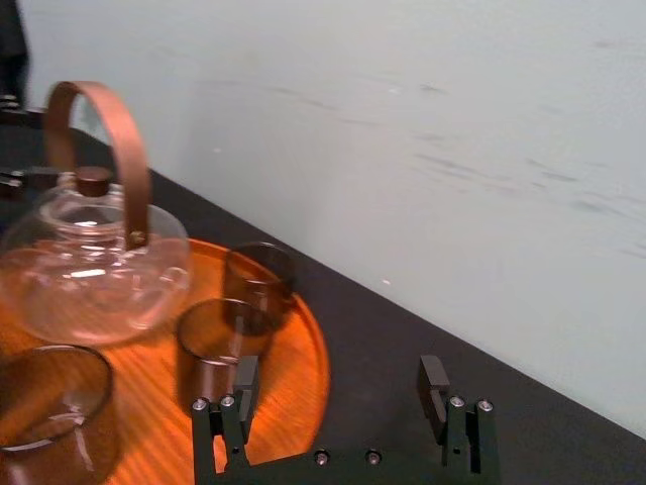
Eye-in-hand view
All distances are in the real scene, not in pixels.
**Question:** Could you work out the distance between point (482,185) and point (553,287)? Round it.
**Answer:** 11cm

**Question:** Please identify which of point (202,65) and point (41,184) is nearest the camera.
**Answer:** Point (41,184)

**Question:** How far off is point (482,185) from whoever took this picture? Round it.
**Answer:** 37cm

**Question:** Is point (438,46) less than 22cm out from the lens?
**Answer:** No

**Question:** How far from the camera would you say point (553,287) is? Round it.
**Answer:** 36cm

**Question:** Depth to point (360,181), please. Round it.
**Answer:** 45cm

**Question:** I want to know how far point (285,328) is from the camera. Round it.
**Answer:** 37cm

